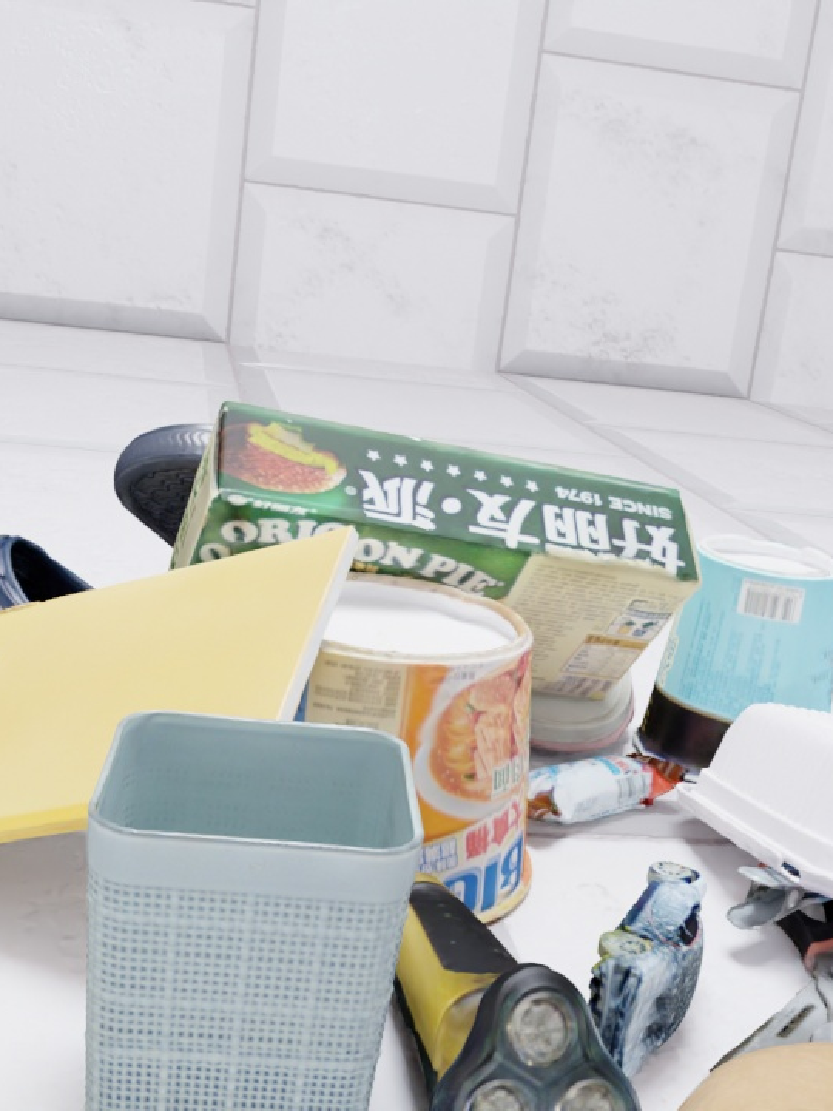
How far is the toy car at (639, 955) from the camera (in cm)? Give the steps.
Edges: (680, 863), (627, 1075)
Real size ≈ 7.7 cm
Size in the image = sqrt((680 - 627)^2 + (1075 - 863)^2) = 219 px
Focal length ≈ 1420 px
Depth = focal length * real size / size in the image = 1420 * 7.7 / 219 = 49.9 cm
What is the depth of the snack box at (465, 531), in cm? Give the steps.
Edges: (186, 504), (684, 601)
Real size ≈ 24.9 cm
Size in the image = sqrt((684 - 186)^2 + (601 - 504)^2) = 507 px
Depth = focal length * real size / size in the image = 1420 * 24.9 / 507 = 69.7 cm
